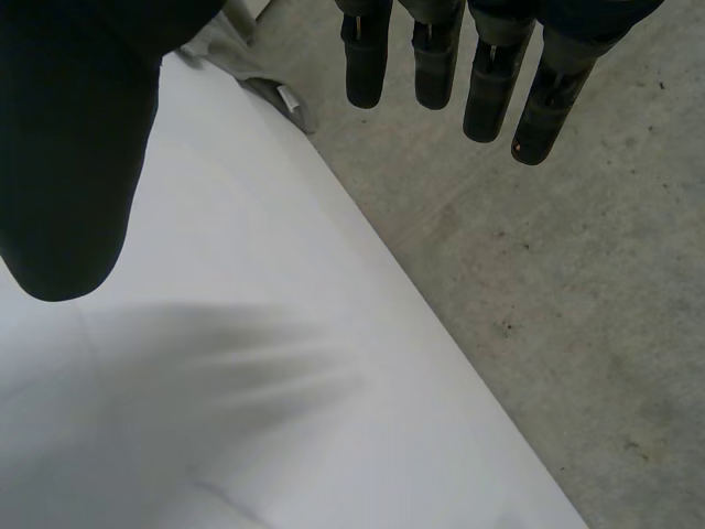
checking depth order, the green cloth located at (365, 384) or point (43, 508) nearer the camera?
no green cloth visible
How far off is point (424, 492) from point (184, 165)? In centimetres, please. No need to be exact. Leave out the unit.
31
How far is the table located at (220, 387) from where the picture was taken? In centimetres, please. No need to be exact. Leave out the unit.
23
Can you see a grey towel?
yes
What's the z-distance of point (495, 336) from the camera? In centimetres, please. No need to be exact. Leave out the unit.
63
